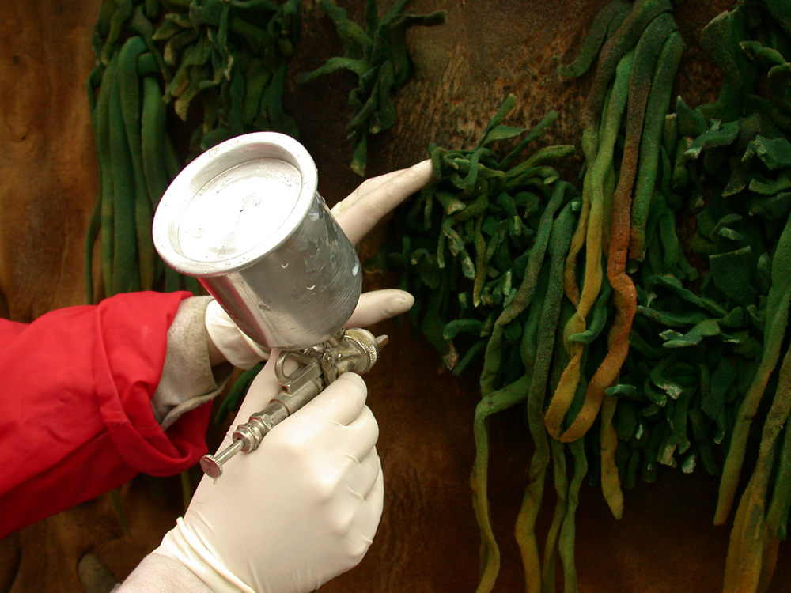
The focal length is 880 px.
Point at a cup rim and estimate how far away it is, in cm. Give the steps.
Location: (209, 173)
Edge pixels: (158, 252), (304, 148)
Apparent size = √((304 - 158)² + (252 - 148)²) = 179 px
Physical size ≈ 9.1 cm
Depth = focal length × physical size / apparent size = 880 × 9.1 / 179 = 44.7 cm
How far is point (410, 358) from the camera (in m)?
0.639
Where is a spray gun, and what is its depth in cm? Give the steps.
Location: (268, 267)
Edge pixels: (225, 141), (311, 398)
Apparent size = √((311 - 225)² + (398 - 141)²) = 271 px
Physical size ≈ 13.7 cm
Depth = focal length × physical size / apparent size = 880 × 13.7 / 271 = 44.5 cm
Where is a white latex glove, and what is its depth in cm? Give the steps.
Location: (354, 228)
Edge pixels: (215, 361), (430, 170)
Apparent size = √((430 - 215)² + (361 - 170)²) = 288 px
Physical size ≈ 19.0 cm
Depth = focal length × physical size / apparent size = 880 × 19.0 / 288 = 58.1 cm
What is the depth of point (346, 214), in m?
0.582
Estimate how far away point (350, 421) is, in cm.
51.1
